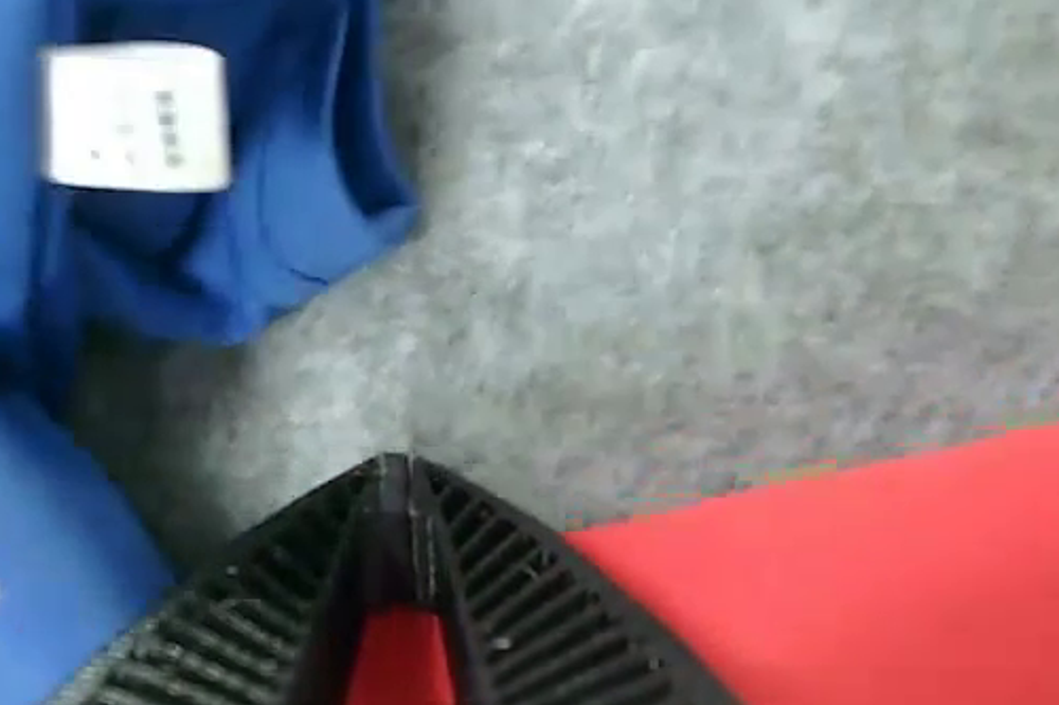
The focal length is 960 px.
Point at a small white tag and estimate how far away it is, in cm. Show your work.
Pixel: (136, 117)
Edge pixels: (39, 117), (227, 117)
Size in the image = 227 - 39 = 188 px
Actual size ≈ 1.7 cm
Depth = focal length × actual size / size in the image = 960 × 1.7 / 188 = 8.7 cm
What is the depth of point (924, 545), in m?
0.112
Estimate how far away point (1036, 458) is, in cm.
11.1
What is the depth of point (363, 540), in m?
0.115
